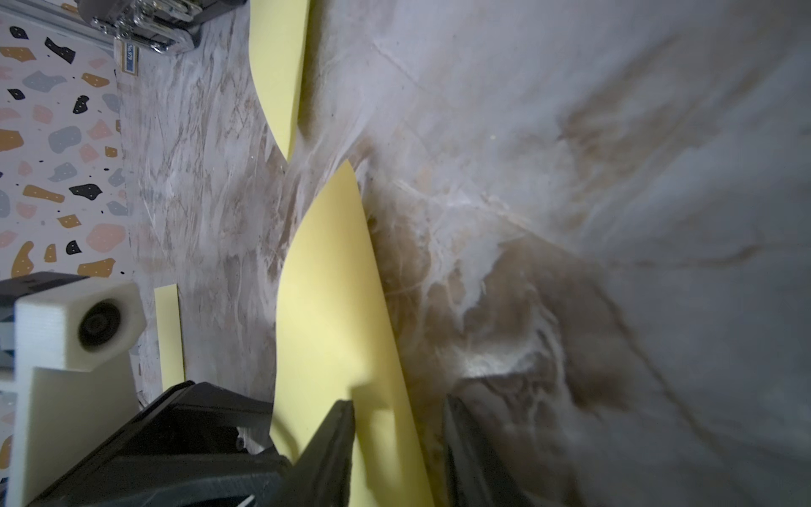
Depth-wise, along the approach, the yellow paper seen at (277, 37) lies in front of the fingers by 103 millimeters.
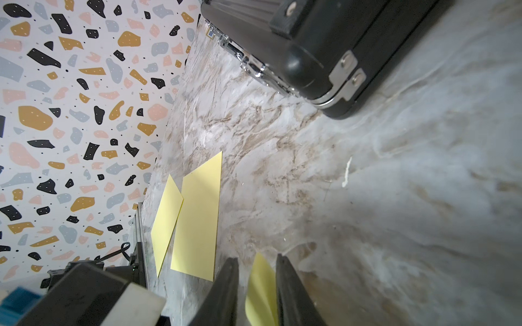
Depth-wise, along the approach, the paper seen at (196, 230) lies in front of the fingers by 127 millimeters.
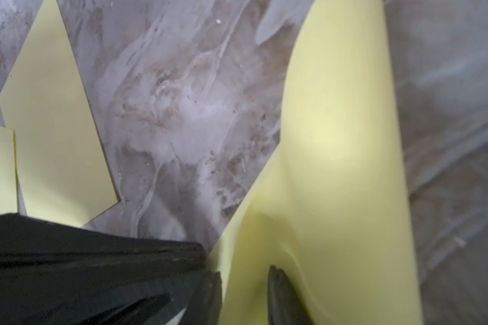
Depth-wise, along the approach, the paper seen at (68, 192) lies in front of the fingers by 83 millimeters.
